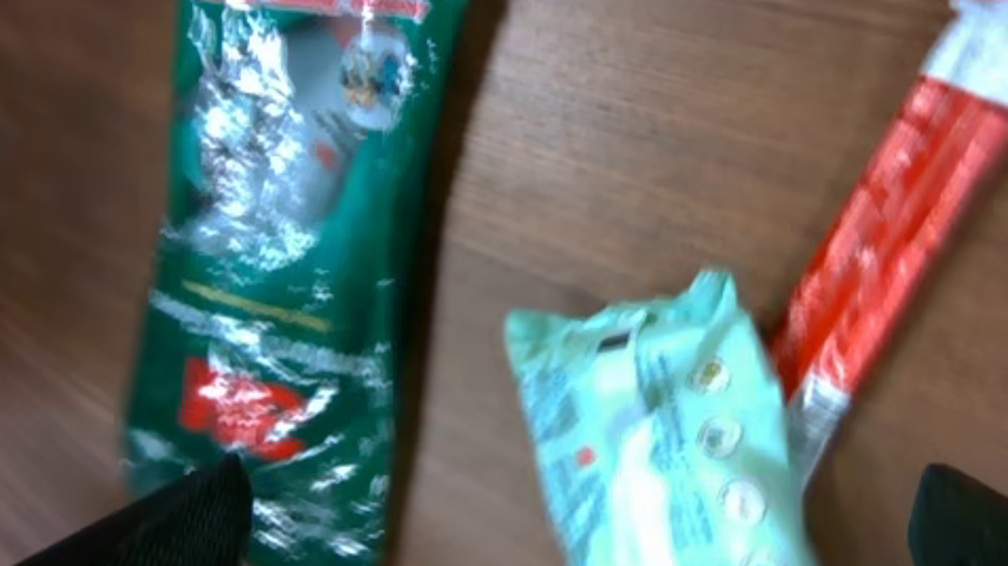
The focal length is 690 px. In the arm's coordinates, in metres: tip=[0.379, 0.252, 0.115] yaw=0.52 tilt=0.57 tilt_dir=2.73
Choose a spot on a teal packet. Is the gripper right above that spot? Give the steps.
Teal packet: pixel (645, 376)
Going straight down, the gripper lands at: (706, 386)
Gap right in the picture ≈ -0.016 m
Gap up in the picture ≈ 0.001 m
Picture right, in the arm's axes = (cos(yaw), sin(yaw)) = (cos(0.52), sin(0.52)) = (0.868, 0.497)
Picture up, in the arm's axes = (-sin(yaw), cos(yaw)) = (-0.497, 0.868)
Move = gap right × picture right + gap up × picture up = -0.016 × (0.868, 0.497) + 0.001 × (-0.497, 0.868) = (-0.014, -0.007) m
Goal = tip + move = (0.379, 0.252) + (-0.014, -0.007) = (0.365, 0.245) m
Distance to move = √((-0.014)² + (-0.007)²) = 0.016 m
Lined up (within 0.02 m)? 0.016 < 0.02, so yes
